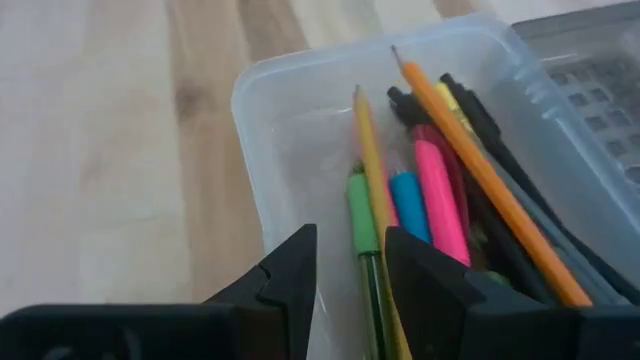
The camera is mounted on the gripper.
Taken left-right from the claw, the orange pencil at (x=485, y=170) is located 2.4 inches right.
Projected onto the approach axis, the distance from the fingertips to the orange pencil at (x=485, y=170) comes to 1.4 inches.
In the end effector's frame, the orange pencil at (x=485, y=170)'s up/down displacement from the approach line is 0.5 inches up.
